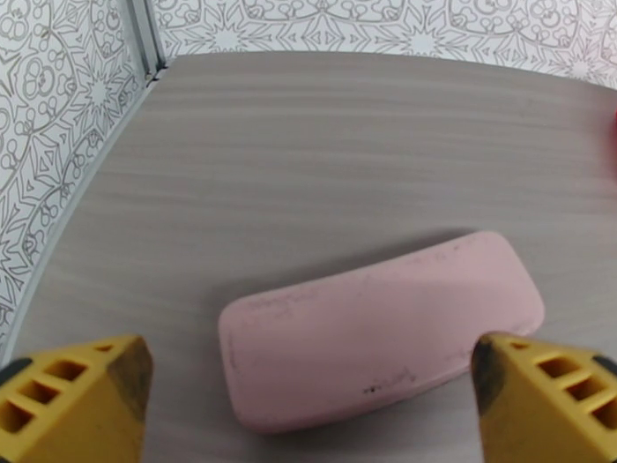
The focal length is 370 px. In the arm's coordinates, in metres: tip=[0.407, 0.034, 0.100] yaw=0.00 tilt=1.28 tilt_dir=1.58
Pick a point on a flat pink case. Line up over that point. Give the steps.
Flat pink case: at (383, 328)
Going straight down, the gripper lands at: (313, 405)
Offset right in the image ≈ 0.032 m
Offset up in the image ≈ 0.035 m
Image right, in the arm's axes = (cos(yaw), sin(yaw)) = (cos(0.00), sin(0.00)) = (1.000, 0.000)
Image up, in the arm's axes = (-sin(yaw), cos(yaw)) = (0.000, 1.000)
Move = offset right · image right + offset up · image up = 0.032 · (1.000, 0.000) + 0.035 · (0.000, 1.000) = (0.032, 0.035) m
Goal = tip + move = (0.407, 0.034) + (0.032, 0.035) = (0.439, 0.069) m
Length of the move = √(0.032² + 0.035²) = 0.047 m
Lined up to begin with (within 0.02 m)? 0.047 ≥ 0.02, so no
